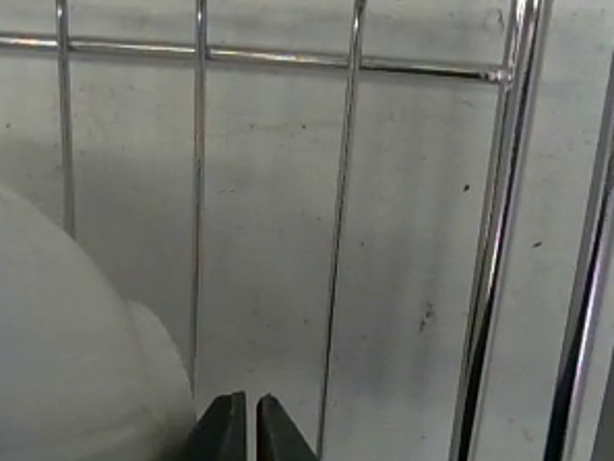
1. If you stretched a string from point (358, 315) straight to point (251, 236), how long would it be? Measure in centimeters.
That's roughly 3.1 cm.
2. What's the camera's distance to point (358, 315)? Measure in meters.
Maybe 0.190 m.
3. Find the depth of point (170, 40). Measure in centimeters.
Close to 18.8 cm.
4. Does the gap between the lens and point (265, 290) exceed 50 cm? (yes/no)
no
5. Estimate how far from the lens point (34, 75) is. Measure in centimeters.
Approximately 19.8 cm.
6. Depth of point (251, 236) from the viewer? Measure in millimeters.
Around 193 mm.
